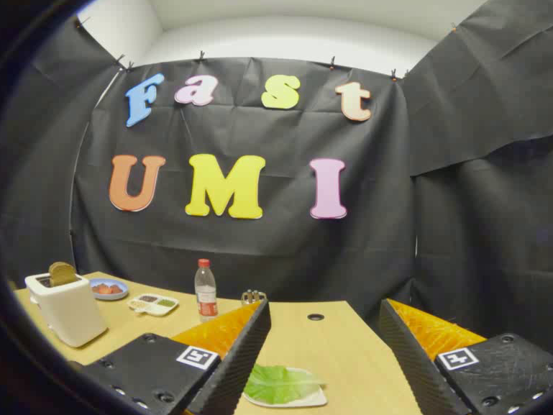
Q1. I need the actual distance from the light wooden table at (336, 353) to the spot at pixel (311, 108), not the on-screen one. Tell me briefly.
A1. Looks like 1175mm.

Q2. 300mm: is the light wooden table at (336, 353) farther than that from the camera?
A2. Yes.

Q3. Which is the more faraway one, the spot at pixel (178, 185) or the spot at pixel (532, 195)? Answer in a sentence.
A3. The spot at pixel (178, 185) is further away.

Q4. Taking depth into account, what's the distance between the spot at pixel (279, 145) and the spot at pixel (532, 195)? Answer in a sentence.
A4. That's roughly 1046mm.

Q5. Tell me the distance between the spot at pixel (193, 187) and the spot at pixel (407, 80). Tell me briefly.
A5. About 1333mm, straight-line.

